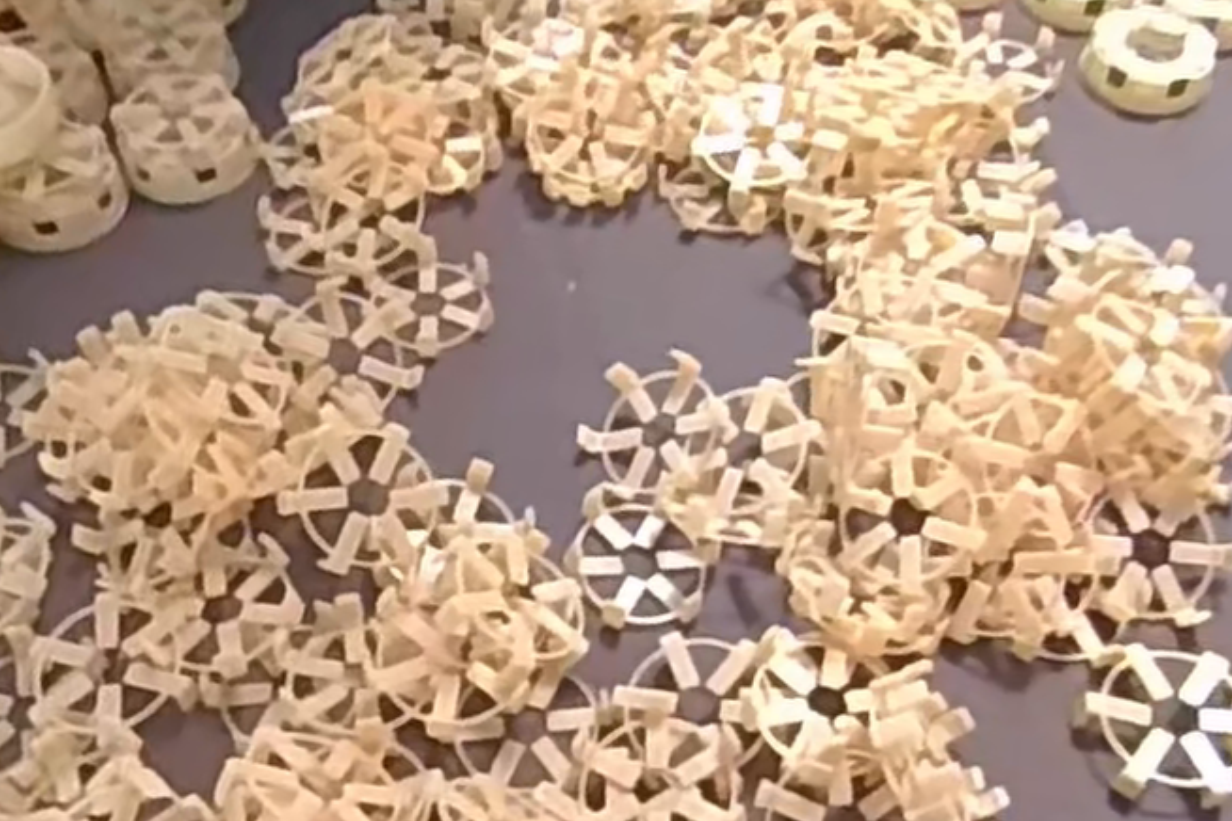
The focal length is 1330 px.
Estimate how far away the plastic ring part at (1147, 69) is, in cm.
70.1
